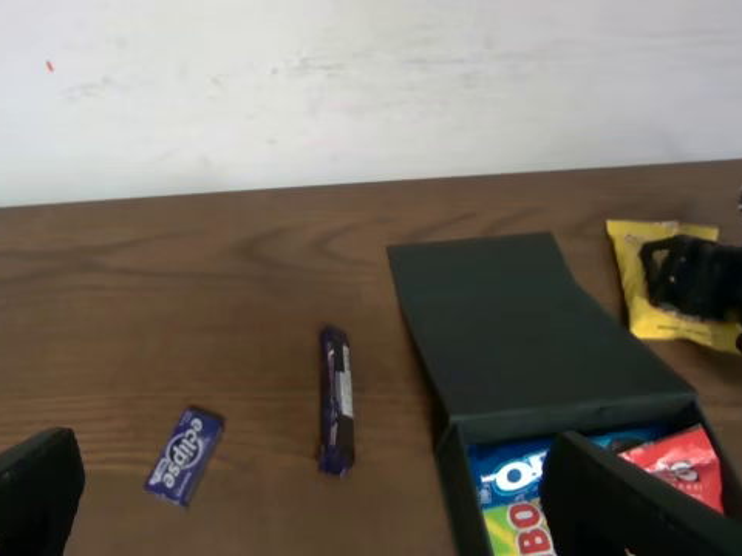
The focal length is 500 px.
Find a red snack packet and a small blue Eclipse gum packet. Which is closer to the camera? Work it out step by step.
Red snack packet: at (679, 457), depth ~ 37.1 cm
Small blue Eclipse gum packet: at (195, 439), depth ~ 44.3 cm
Comparison: 37.1 < 44.3
Closer to the camera: red snack packet
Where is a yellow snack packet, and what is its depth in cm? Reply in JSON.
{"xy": [659, 323], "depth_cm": 49.5}
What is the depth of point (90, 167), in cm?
63.8
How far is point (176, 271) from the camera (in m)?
0.58
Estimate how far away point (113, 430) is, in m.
0.47
